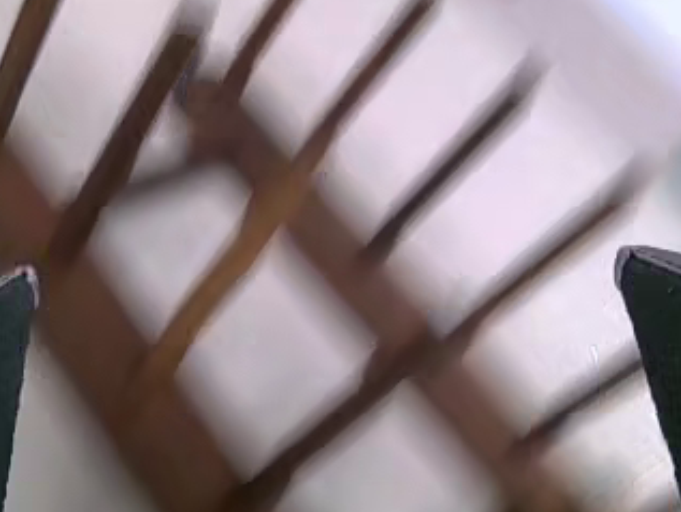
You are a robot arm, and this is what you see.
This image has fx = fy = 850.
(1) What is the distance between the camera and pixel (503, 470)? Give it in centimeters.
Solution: 25.2 cm
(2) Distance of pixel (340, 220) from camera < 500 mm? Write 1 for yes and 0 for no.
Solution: 1
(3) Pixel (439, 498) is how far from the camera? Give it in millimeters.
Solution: 248 mm
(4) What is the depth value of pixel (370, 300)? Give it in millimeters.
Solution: 267 mm
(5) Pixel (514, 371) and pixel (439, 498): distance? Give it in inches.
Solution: 2.8 in
